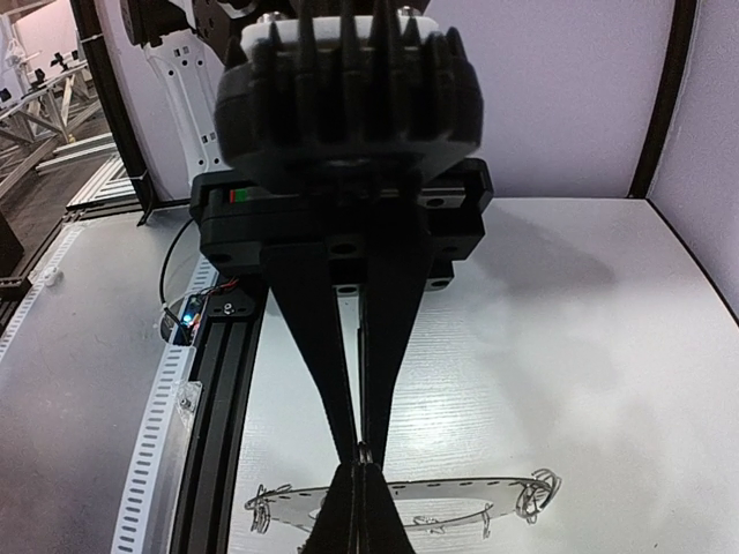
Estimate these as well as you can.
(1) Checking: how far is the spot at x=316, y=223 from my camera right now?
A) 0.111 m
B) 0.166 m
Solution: A
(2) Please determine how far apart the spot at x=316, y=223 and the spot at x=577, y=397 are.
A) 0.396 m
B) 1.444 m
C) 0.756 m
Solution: A
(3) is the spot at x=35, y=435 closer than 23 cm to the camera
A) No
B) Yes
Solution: A
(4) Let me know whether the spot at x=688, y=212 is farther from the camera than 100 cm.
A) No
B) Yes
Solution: A
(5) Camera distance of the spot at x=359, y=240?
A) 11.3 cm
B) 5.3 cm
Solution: A
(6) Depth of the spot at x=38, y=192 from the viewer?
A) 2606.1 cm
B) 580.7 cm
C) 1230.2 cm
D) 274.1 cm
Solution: D
